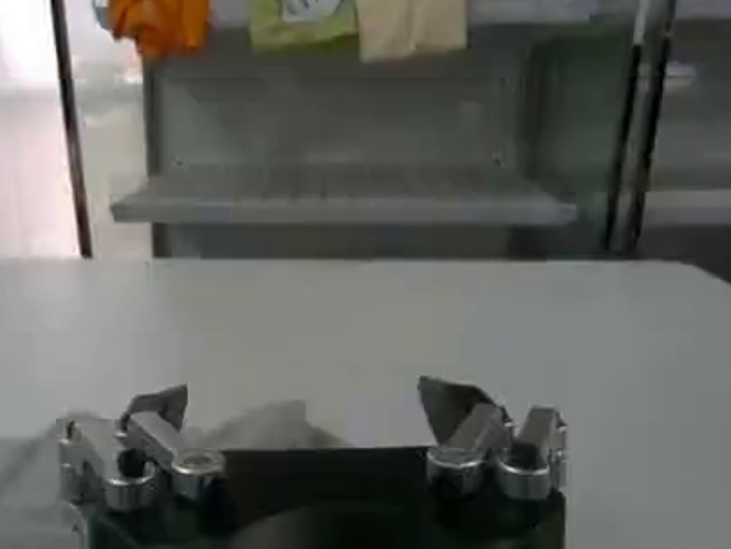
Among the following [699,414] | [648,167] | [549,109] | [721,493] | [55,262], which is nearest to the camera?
[721,493]

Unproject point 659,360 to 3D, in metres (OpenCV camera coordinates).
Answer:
(0.204, 0.060, 0.446)

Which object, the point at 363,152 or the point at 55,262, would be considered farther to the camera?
the point at 363,152

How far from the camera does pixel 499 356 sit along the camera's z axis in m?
0.441

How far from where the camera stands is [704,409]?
386 millimetres

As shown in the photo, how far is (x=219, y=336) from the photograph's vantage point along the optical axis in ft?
1.489

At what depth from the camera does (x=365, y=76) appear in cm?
144.4

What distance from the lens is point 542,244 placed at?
1.441 metres

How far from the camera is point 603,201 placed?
110.6cm

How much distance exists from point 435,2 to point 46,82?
47.05 inches

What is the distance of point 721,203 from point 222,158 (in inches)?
42.91

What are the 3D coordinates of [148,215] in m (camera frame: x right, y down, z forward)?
(-0.429, -0.116, 1.138)

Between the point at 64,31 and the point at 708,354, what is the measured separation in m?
1.007

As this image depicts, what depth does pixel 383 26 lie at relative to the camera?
41.62 inches

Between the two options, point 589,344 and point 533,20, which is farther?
point 533,20

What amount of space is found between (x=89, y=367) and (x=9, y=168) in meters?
1.637

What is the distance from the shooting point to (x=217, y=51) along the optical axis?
1402 mm

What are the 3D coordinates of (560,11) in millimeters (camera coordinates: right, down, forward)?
(340, -464, 1098)

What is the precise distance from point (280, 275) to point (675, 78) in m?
1.253

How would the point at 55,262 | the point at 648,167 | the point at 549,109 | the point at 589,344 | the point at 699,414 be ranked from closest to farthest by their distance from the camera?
the point at 699,414
the point at 589,344
the point at 55,262
the point at 648,167
the point at 549,109

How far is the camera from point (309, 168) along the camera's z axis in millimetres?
1446

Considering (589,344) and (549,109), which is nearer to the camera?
(589,344)

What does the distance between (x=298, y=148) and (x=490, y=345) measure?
3.709 ft
